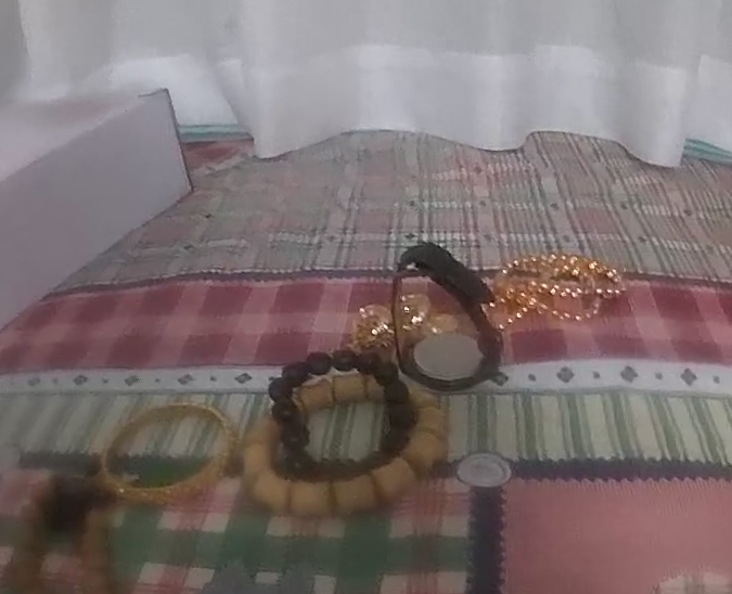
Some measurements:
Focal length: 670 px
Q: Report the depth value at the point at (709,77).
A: about 53.6 centimetres
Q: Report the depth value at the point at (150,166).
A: about 51.5 centimetres
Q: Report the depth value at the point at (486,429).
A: about 29.2 centimetres
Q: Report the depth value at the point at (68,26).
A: about 64.1 centimetres
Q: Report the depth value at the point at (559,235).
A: about 43.9 centimetres
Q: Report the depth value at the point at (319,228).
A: about 47.4 centimetres
